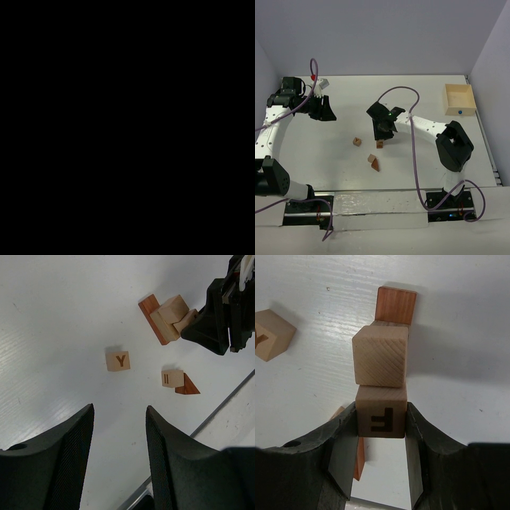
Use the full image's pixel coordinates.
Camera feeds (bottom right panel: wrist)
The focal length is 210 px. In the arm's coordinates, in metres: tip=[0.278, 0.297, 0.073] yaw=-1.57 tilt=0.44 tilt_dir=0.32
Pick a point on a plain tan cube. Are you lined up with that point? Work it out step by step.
Plain tan cube: at (379, 356)
Going straight down, the gripper lands at: (382, 407)
Gap right in the image ≈ 0.001 m
Gap up in the image ≈ 0.043 m
Image right, in the arm's axes = (cos(yaw), sin(yaw)) = (cos(-1.57), sin(-1.57)) = (0.001, -1.000)
Image up, in the arm's axes = (-sin(yaw), cos(yaw)) = (1.000, 0.001)
Move = gap right * image right + gap up * image up = 0.001 * (0.001, -1.000) + 0.043 * (1.000, 0.001) = (0.043, -0.001) m
Target = tip + move = (0.278, 0.297) + (0.043, -0.001) = (0.321, 0.296) m
Distance to move = sqrt(0.043^2 + (-0.001)^2) = 0.043 m
Lined up (within 0.02 m)? 0.043 >= 0.02, so no
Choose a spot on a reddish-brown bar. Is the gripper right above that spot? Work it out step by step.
Reddish-brown bar: at (396, 305)
Going straight down, the gripper lands at: (382, 407)
Gap right in the image ≈ 0.003 m
Gap up in the image ≈ 0.064 m
Image right, in the arm's axes = (cos(yaw), sin(yaw)) = (cos(-1.57), sin(-1.57)) = (0.001, -1.000)
Image up, in the arm's axes = (-sin(yaw), cos(yaw)) = (1.000, 0.001)
Move = gap right * image right + gap up * image up = 0.003 * (0.001, -1.000) + 0.064 * (1.000, 0.001) = (0.064, -0.003) m
Target = tip + move = (0.278, 0.297) + (0.064, -0.003) = (0.342, 0.294) m
Distance to move = sqrt(0.064^2 + (-0.003)^2) = 0.064 m
Lined up (within 0.02 m)? 0.064 >= 0.02, so no
